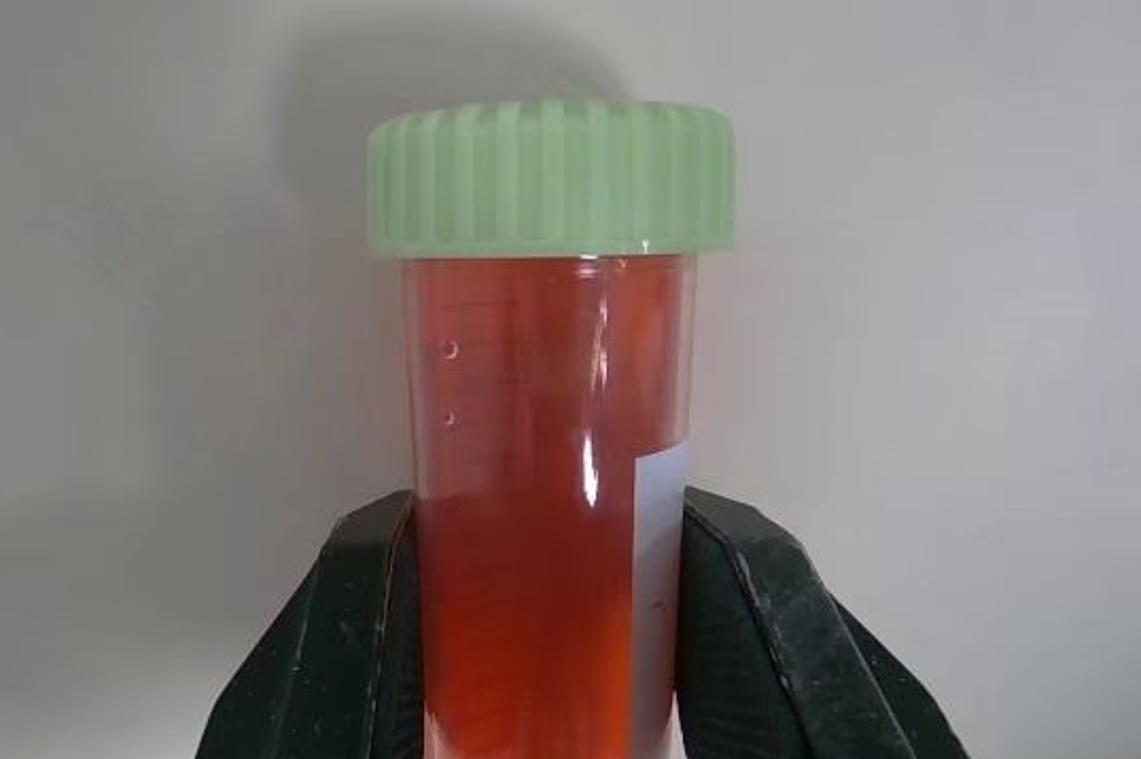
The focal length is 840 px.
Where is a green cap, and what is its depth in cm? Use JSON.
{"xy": [558, 177], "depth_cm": 7.2}
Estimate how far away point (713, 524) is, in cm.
8.5
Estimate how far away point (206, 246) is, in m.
0.10
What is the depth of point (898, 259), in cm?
9.7
